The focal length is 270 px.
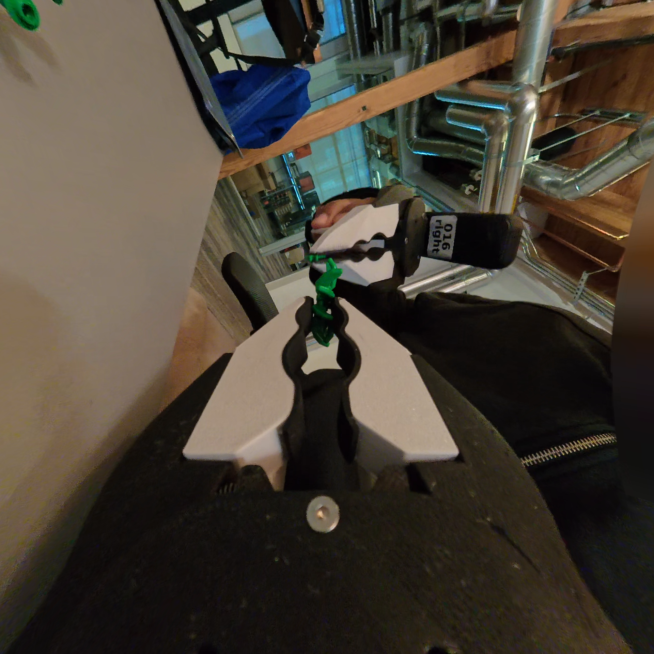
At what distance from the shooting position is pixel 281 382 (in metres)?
0.08

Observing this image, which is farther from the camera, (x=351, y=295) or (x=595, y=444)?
(x=351, y=295)

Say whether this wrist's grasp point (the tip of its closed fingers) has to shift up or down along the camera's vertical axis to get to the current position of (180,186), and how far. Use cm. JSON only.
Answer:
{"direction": "up", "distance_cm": 8.8}

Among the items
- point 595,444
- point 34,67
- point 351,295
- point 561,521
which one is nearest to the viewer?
point 34,67

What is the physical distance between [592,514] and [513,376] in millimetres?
115

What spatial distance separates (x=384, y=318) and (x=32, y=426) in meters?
0.39

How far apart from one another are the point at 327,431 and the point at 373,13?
5.94 meters

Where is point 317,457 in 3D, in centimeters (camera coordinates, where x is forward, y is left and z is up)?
(22.0, 0.7, -10.4)

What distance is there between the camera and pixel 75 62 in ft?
0.42

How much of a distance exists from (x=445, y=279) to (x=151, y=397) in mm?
3475

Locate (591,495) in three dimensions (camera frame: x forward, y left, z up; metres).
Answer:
(0.182, -0.176, -0.112)

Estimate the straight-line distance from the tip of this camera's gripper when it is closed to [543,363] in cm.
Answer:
24.2

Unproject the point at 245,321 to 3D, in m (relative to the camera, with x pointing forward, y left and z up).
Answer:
(2.121, 0.628, 0.041)

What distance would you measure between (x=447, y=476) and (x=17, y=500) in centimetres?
9.0

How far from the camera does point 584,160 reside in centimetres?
257.5

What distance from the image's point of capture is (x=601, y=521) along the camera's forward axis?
6.76 inches

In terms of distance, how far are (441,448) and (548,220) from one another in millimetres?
4025

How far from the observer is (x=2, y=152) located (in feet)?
0.26

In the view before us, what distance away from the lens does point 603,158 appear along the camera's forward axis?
176.8cm

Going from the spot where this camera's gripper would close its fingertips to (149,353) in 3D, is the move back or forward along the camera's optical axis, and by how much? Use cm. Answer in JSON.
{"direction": "back", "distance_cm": 4.5}

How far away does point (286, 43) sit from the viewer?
1639 mm

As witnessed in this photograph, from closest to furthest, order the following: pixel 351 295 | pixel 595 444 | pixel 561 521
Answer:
pixel 561 521
pixel 595 444
pixel 351 295

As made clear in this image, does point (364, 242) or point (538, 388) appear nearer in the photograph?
point (364, 242)

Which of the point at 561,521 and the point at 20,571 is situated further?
the point at 561,521

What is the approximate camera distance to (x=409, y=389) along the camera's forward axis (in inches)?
3.19

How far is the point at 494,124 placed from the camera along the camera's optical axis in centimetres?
220.7

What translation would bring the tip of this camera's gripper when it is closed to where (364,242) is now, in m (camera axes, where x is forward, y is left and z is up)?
(0.049, -0.028, 0.048)
